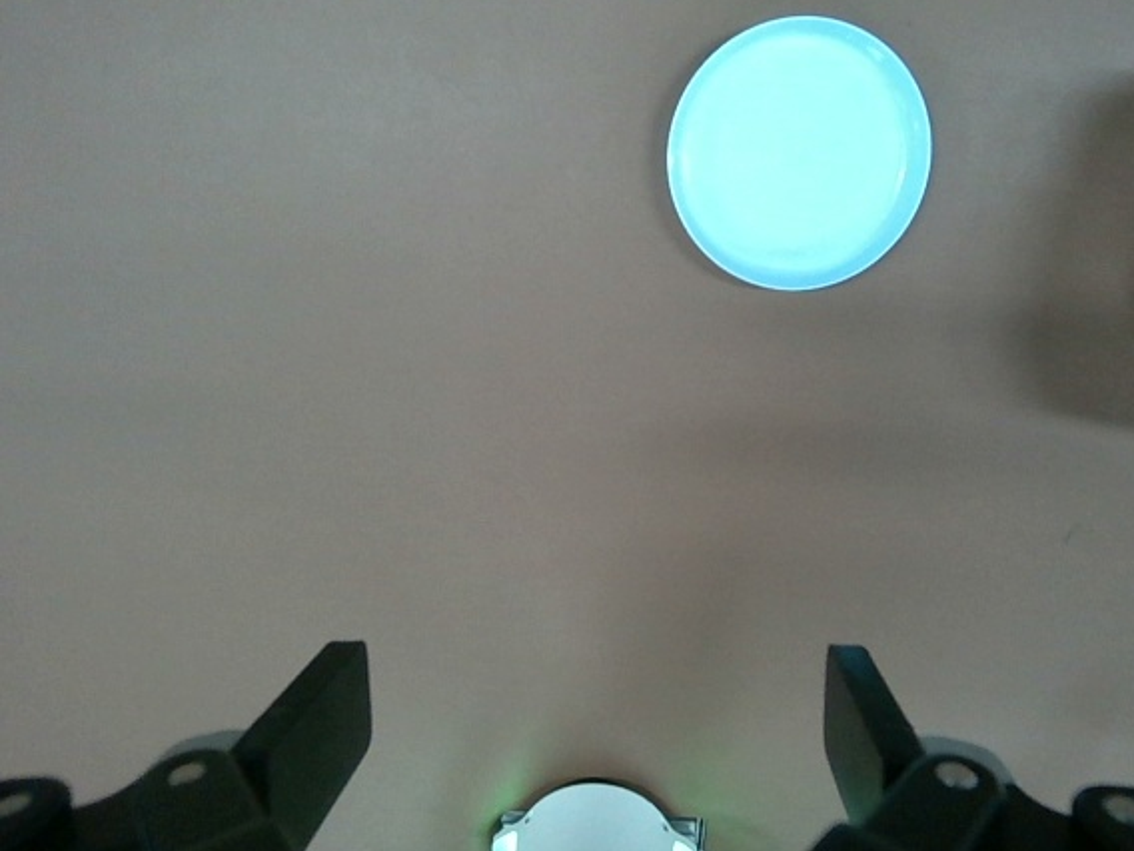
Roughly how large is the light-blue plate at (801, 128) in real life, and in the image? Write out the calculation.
Actual size ≈ 18.5 cm
Edge pixels: (703, 250), (896, 56)
Apparent size = √((896 - 703)² + (250 - 56)²) = 274 px
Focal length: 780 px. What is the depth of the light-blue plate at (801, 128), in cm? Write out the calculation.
Distance = focal length × actual size / apparent size = 780 × 18.5 / 274 = 52.7 cm
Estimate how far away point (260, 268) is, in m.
0.58
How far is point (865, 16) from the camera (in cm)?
53.5
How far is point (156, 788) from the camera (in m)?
0.10
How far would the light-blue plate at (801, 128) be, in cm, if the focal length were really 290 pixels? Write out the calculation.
Distance = focal length × actual size / apparent size = 290 × 18.5 / 274 = 19.6 cm
